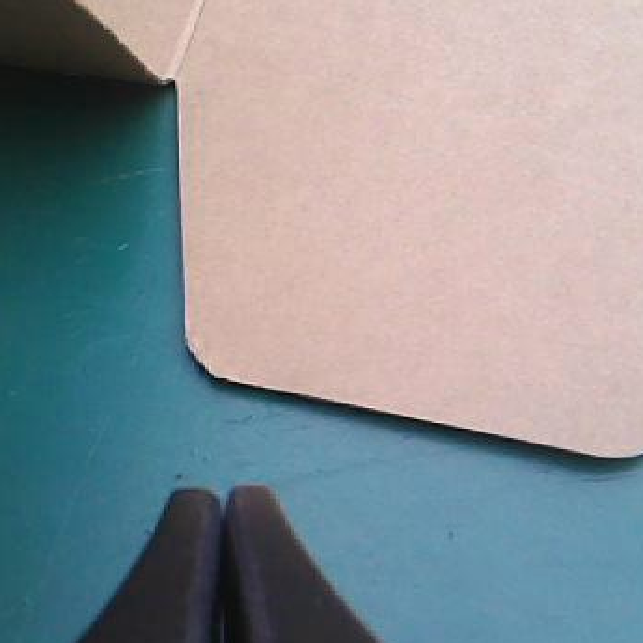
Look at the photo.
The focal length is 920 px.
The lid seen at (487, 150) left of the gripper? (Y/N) N.
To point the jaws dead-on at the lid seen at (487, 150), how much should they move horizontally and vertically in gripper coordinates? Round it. 3 inches right and 1 inch up.
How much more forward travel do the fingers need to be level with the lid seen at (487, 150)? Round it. 6 inches.
